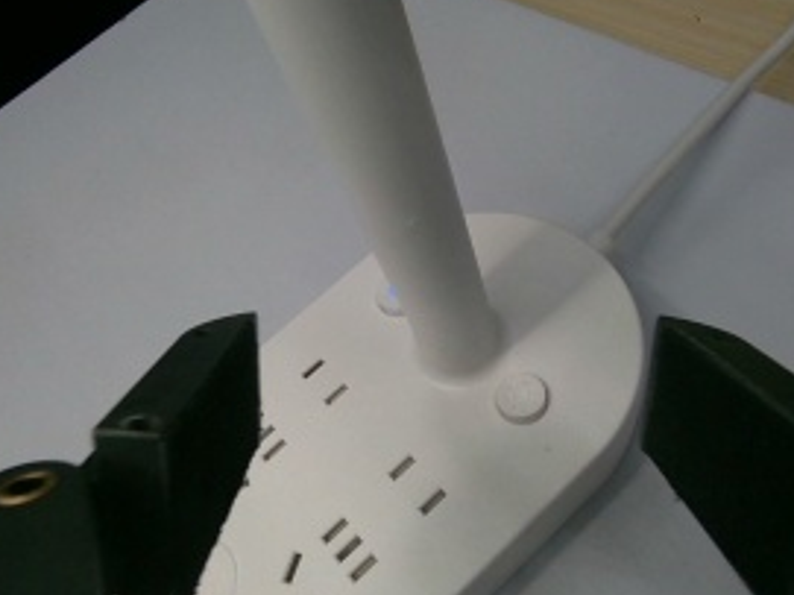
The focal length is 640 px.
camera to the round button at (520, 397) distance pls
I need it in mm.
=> Approx. 171 mm.
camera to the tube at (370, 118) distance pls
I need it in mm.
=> Approx. 108 mm.
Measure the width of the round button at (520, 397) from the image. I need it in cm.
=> Approx. 1.4 cm.
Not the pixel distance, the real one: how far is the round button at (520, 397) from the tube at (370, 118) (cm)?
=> Approx. 9.3 cm.
